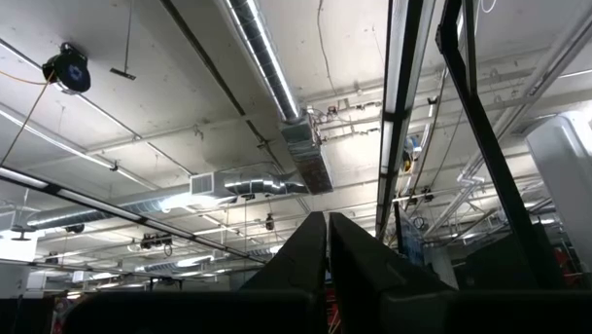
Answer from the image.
Say whether the spot at pixel (242, 178) is located less than 4 ft from the camera that shot this.
(A) Yes
(B) No
=> B
Where along the depth axis is the spot at pixel (49, 80), counting from the camera?
(A) 5.2 ft
(B) 2.8 ft
(C) 1.5 ft
(D) 0.8 ft
=> A
In three-dimensional space, how far apart are the spot at pixel (49, 80) and the spot at pixel (171, 111)?
(A) 2.2 ft
(B) 1.1 ft
=> A
Find the depth of the spot at pixel (171, 111).
(A) 7.0 ft
(B) 3.8 ft
(C) 12.8 ft
(D) 23.3 ft
=> A
Quick one: how much further out is the spot at pixel (170, 279) than the spot at pixel (175, 189)?
(A) 8.3 ft
(B) 4.6 ft
=> B
